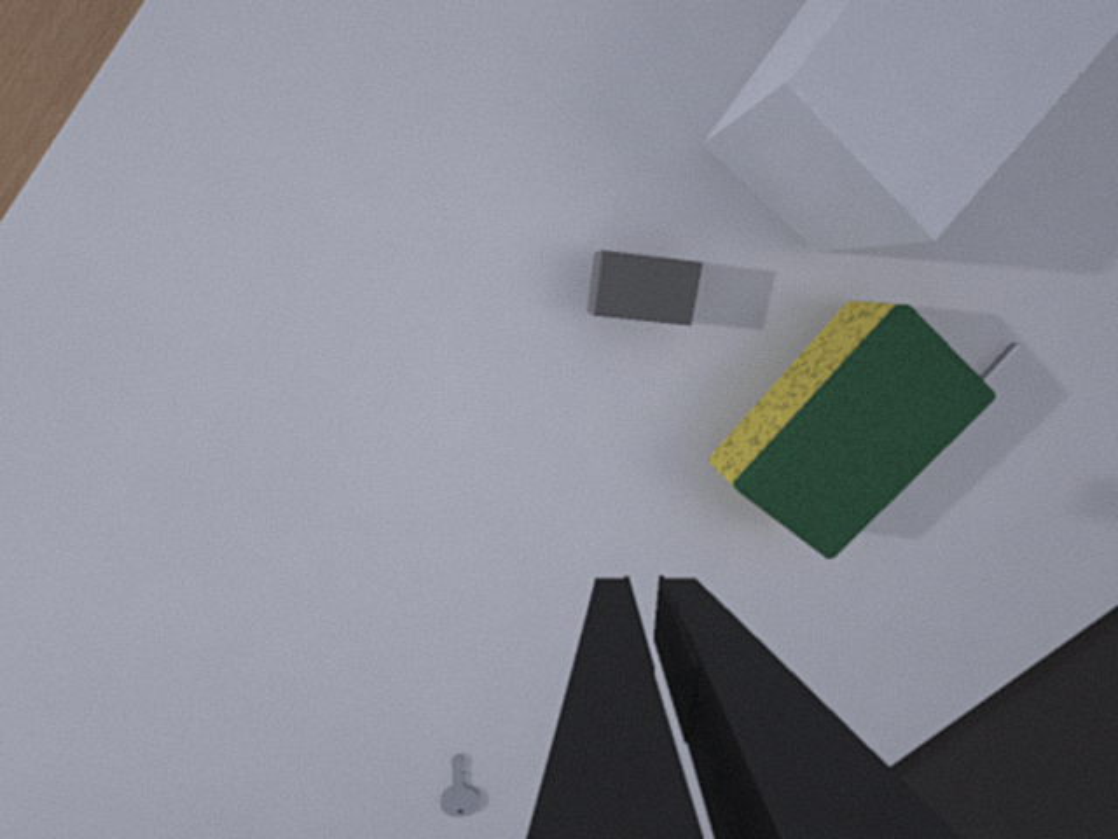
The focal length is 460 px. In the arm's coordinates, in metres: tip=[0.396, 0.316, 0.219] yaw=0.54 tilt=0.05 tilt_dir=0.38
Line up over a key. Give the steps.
Key: at (460, 792)
Where the gripper would land: (578, 432)
Offset right in the image: about -0.068 m
Offset up in the image: about -0.242 m
Image right, in the arm's axes = (cos(yaw), sin(yaw)) = (cos(0.54), sin(0.54)) = (0.858, 0.514)
Image up, in the arm's axes = (-sin(yaw), cos(yaw)) = (-0.514, 0.858)
Move = offset right * image right + offset up * image up = -0.068 * (0.858, 0.514) + (-0.242) * (-0.514, 0.858) = (0.066, -0.243) m
Goal = tip + move = (0.396, 0.316) + (0.066, -0.243) = (0.462, 0.073) m
Length of the move = sqrt(0.066^2 + (-0.243)^2) = 0.252 m
Lined up before the move (within 0.02 m)? 0.252 >= 0.02, so no
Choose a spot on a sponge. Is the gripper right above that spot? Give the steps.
Sponge: at (851, 423)
Where the gripper would land: (578, 432)
Offset right in the image: about 0.116 m
Offset up in the image: about 0.015 m
Image right, in the arm's axes = (cos(yaw), sin(yaw)) = (cos(0.54), sin(0.54)) = (0.858, 0.514)
Image up, in the arm's axes = (-sin(yaw), cos(yaw)) = (-0.514, 0.858)
Move = offset right * image right + offset up * image up = 0.116 * (0.858, 0.514) + 0.015 * (-0.514, 0.858) = (0.092, 0.072) m
Goal = tip + move = (0.396, 0.316) + (0.092, 0.072) = (0.488, 0.388) m
Length of the move = sqrt(0.092^2 + 0.072^2) = 0.117 m
Lined up (within 0.02 m)? 0.117 >= 0.02, so no
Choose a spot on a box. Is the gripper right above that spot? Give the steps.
Box: at (900, 109)
Where the gripper would land: (578, 432)
Offset right in the image: about 0.086 m
Offset up in the image: about 0.124 m
Image right, in the arm's axes = (cos(yaw), sin(yaw)) = (cos(0.54), sin(0.54)) = (0.858, 0.514)
Image up, in the arm's axes = (-sin(yaw), cos(yaw)) = (-0.514, 0.858)
Move = offset right * image right + offset up * image up = 0.086 * (0.858, 0.514) + 0.124 * (-0.514, 0.858) = (0.010, 0.151) m
Goal = tip + move = (0.396, 0.316) + (0.010, 0.151) = (0.406, 0.467) m
Length of the move = sqrt(0.010^2 + 0.151^2) = 0.151 m
Lined up (within 0.02 m)? 0.151 >= 0.02, so no
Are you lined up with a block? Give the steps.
Block: at (643, 287)
Where the gripper would land: (578, 432)
Offset right in the image: about 0.023 m
Offset up in the image: about 0.071 m
Image right, in the arm's axes = (cos(yaw), sin(yaw)) = (cos(0.54), sin(0.54)) = (0.858, 0.514)
Image up, in the arm's axes = (-sin(yaw), cos(yaw)) = (-0.514, 0.858)
Move = offset right * image right + offset up * image up = 0.023 * (0.858, 0.514) + 0.071 * (-0.514, 0.858) = (-0.017, 0.073) m
Goal = tip + move = (0.396, 0.316) + (-0.017, 0.073) = (0.379, 0.389) m
Length of the move = sqrt((-0.017)^2 + 0.073^2) = 0.075 m
Lined up (within 0.02 m)? 0.075 >= 0.02, so no
